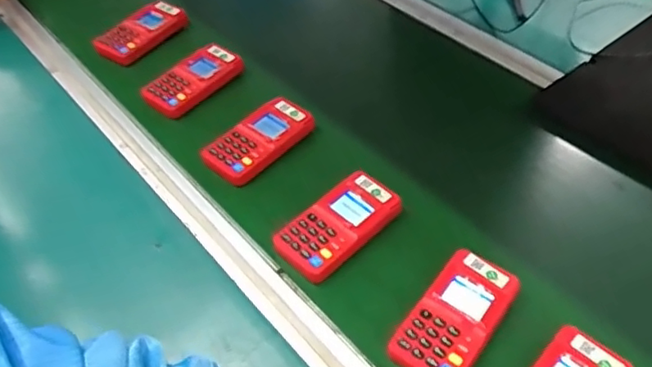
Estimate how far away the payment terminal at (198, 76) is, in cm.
74.3
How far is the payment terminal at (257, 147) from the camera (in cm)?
65.9
